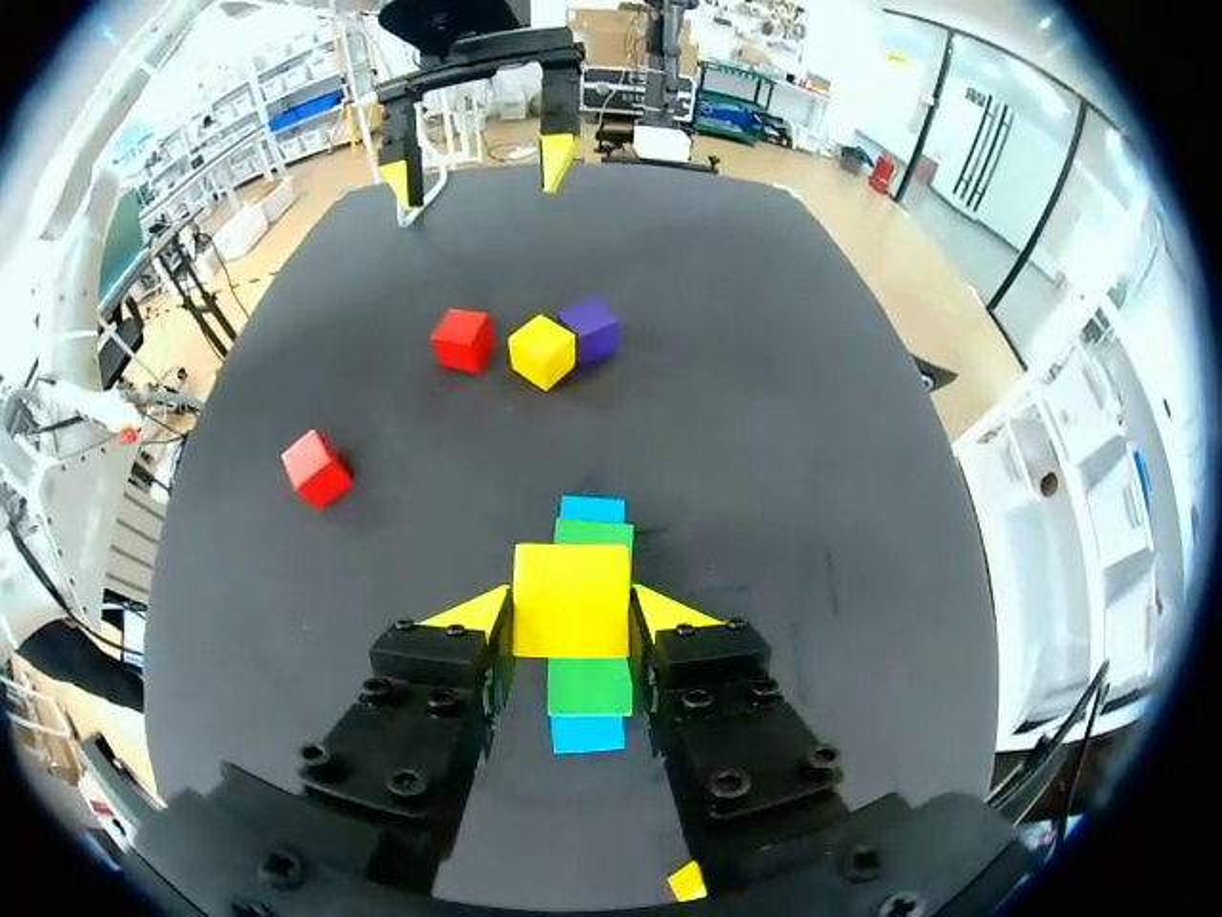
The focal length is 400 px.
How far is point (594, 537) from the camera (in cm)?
15.1
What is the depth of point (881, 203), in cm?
253.1
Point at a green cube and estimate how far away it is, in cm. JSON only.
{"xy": [583, 686], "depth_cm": 12.3}
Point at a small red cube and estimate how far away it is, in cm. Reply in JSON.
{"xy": [319, 478], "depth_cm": 19.6}
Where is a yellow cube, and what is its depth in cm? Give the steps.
Position in the image: (541, 344)
Edge pixels: (521, 329), (566, 374)
Span in pixels = √((566 − 521)² + (374 − 329)²) = 64 px
True span ≈ 4.0 cm
Distance = focal length × true span ÷ span in pixels = 400 × 4.0 ÷ 64 = 25.0 cm
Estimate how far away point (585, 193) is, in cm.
40.2
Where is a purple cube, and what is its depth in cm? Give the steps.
Position in the image: (596, 325)
Edge pixels: (581, 302), (605, 359)
Span in pixels = √((605 − 581)² + (359 − 302)²) = 62 px
True span ≈ 4.1 cm
Distance = focal length × true span ÷ span in pixels = 400 × 4.1 ÷ 62 = 26.5 cm
